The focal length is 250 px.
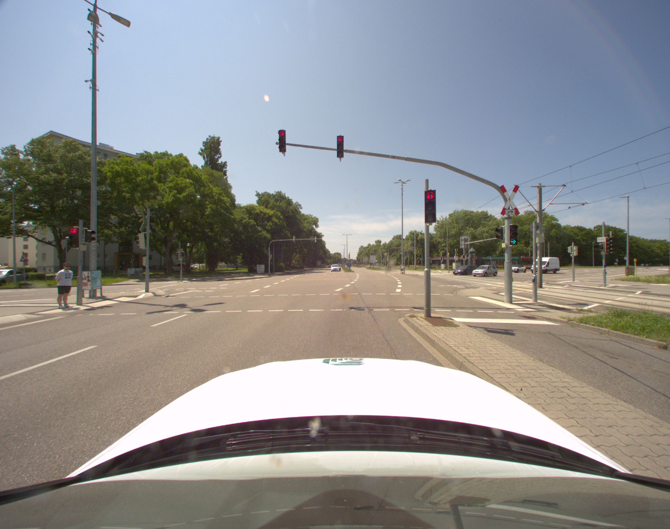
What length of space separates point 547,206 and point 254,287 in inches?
834

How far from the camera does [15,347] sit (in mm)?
5053

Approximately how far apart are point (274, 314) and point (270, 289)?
8332 mm

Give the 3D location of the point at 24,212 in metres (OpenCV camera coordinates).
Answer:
(-34.05, -5.39, 27.05)

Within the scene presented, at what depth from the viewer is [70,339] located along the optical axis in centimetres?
540

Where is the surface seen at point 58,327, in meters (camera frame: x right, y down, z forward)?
(-7.37, 1.68, 6.58)

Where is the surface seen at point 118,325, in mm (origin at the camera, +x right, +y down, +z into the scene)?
(-5894, 1641, 6674)

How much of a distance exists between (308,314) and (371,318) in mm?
1912

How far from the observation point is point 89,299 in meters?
11.7

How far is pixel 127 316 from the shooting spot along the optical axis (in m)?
7.90

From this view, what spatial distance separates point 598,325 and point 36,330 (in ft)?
45.6

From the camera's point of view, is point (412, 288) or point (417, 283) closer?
point (412, 288)

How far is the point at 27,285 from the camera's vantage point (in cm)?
2123

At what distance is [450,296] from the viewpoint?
1197 cm

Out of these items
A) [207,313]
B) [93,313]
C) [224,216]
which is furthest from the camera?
[224,216]

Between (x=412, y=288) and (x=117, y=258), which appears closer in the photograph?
(x=412, y=288)

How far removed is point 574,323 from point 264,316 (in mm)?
8369

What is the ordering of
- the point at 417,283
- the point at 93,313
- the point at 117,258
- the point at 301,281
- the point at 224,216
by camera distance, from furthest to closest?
the point at 117,258 > the point at 224,216 > the point at 301,281 > the point at 417,283 > the point at 93,313

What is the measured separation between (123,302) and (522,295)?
19245 millimetres

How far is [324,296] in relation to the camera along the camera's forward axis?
38.1 ft

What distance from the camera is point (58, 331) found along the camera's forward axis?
20.4ft

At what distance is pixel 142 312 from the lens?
8552mm

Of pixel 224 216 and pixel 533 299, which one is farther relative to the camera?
pixel 224 216
